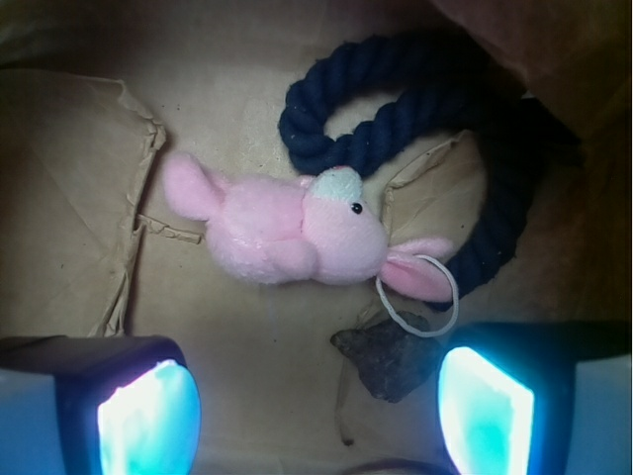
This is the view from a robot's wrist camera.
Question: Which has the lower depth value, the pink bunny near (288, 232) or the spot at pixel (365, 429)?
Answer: pink bunny near (288, 232)

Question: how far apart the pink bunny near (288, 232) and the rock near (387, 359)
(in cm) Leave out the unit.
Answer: 5.8

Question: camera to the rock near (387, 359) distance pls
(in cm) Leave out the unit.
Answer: 11.4

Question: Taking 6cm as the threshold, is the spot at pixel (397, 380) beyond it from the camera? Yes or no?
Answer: Yes

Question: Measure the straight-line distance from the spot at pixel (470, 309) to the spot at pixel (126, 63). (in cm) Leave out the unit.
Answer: 17.4

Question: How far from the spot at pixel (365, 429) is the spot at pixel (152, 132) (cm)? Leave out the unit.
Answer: 15.5

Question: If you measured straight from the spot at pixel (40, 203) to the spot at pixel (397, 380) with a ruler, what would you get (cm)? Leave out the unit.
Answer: 16.1

